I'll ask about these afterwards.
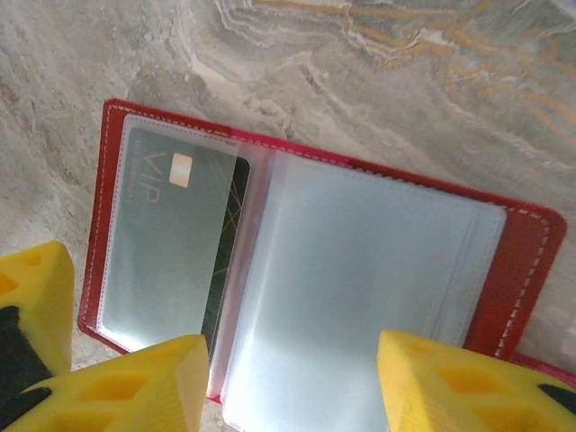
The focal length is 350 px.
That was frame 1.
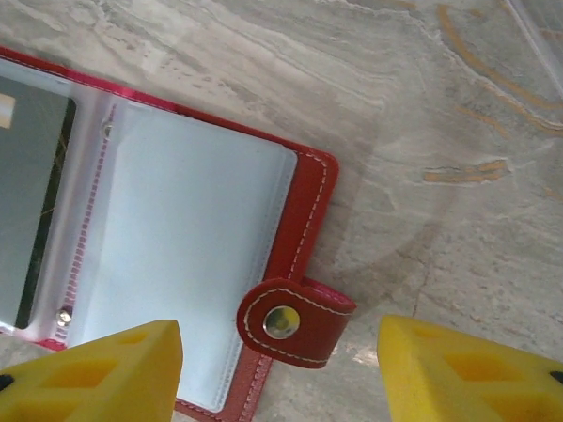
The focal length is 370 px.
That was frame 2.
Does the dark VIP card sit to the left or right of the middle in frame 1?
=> Left.
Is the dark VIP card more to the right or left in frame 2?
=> Left.
